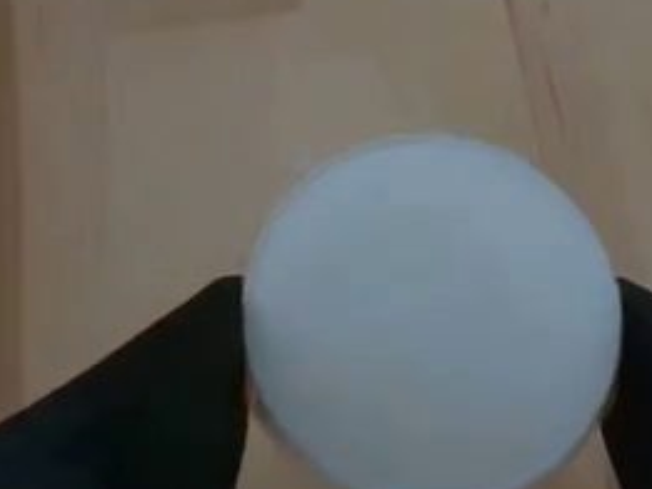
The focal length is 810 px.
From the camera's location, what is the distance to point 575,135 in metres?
0.170

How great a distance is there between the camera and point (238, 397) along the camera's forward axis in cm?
9.4

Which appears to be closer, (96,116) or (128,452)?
(128,452)

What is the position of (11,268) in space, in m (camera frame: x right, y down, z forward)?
(-0.066, 0.005, 0.173)

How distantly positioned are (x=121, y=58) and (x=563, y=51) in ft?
0.329

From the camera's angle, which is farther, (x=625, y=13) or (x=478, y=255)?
(x=625, y=13)

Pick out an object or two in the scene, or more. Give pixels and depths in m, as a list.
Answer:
- round white cap [430, 320]: 0.092 m

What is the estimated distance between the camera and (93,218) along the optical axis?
174 mm

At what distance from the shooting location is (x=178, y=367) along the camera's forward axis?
0.079 metres

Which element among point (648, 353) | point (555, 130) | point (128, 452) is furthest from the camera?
point (555, 130)

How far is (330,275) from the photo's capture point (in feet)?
0.312

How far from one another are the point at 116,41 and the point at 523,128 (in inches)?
3.74

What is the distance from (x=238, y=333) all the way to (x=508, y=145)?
0.096 m

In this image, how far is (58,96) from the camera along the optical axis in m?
0.183

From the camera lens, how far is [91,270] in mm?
171

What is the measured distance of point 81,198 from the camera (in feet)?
0.577

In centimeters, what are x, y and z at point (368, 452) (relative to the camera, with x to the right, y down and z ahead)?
(0.5, 2.3, 9.2)

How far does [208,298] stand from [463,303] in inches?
1.19
